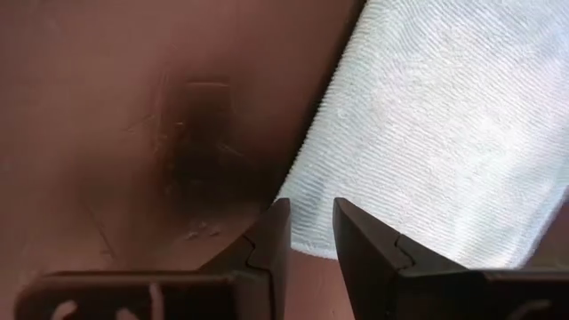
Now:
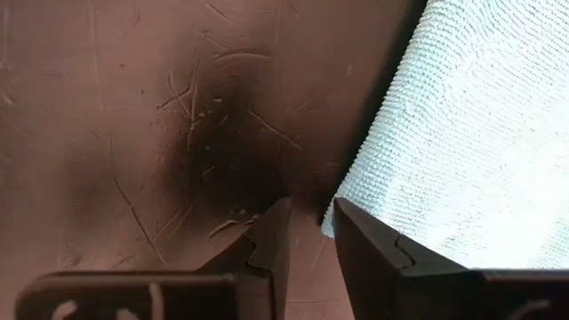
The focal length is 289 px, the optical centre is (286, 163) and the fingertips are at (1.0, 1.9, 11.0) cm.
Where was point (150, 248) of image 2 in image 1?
[116, 259]
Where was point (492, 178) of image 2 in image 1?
[420, 181]
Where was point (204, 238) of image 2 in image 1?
[168, 249]
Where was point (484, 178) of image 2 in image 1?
[412, 181]
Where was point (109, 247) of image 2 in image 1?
[76, 259]
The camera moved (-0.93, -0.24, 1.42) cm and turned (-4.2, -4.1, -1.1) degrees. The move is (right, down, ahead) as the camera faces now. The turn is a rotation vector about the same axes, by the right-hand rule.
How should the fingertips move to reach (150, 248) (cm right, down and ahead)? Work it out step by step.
In image 1: (116, 259)
Lens distortion: small
Corrected for the turn = (116, 259) rotated by (4.2, 4.1, 1.1) degrees = (144, 230)
Disparity in y = 230 − 248 = -18 px
Pixels from centre = 230 − 163 = 67 px
Depth = (focal length × move down − pixels from centre × move ahead) / disparity = (289 × (-0.24) − 67 × 1.42) / (-18) = (-69.36 − 95.14) / (-18) = -164.5 / (-18) = 9.1 cm
Right of the camera = (x − centre x) × depth / focal length = (150 − 286) × 9.1 / 289 = -4.3 cm
Down from the camera = (y − centre y) × depth / focal length = (248 − 163) × 9.1 / 289 = 2.7 cm
From the fingertips = (right, down, depth) − fingertips = (-4.3, 2.7, 9.1) − (1.0, 1.9, 11.0) = (-5.3, 0.8, -1.9) cm
Between the fingers? no
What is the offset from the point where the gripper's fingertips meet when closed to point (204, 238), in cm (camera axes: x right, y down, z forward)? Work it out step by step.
In image 1: (168, 249)
Lens distortion: small
Corrected for the turn = (168, 249) rotated by (4.2, 4.1, 1.1) degrees = (192, 223)
Disparity in y = 223 − 238 = -15 px
Pixels from centre = 223 − 163 = 60 px
Depth = (focal length × move down − pixels from centre × move ahead) / disparity = (289 × (-0.24) − 60 × 1.42) / (-15) = (-69.36 − 85.2) / (-15) = -154.56 / (-15) = 10.3 cm
Right of the camera = (x − centre x) × depth / focal length = (204 − 286) × 10.3 / 289 = -2.9 cm
Down from the camera = (y − centre y) × depth / focal length = (238 − 163) × 10.3 / 289 = 2.7 cm
From the fingertips = (right, down, depth) − fingertips = (-2.9, 2.7, 10.3) − (1.0, 1.9, 11.0) = (-3.9, 0.8, -0.7) cm
Between the fingers? maybe
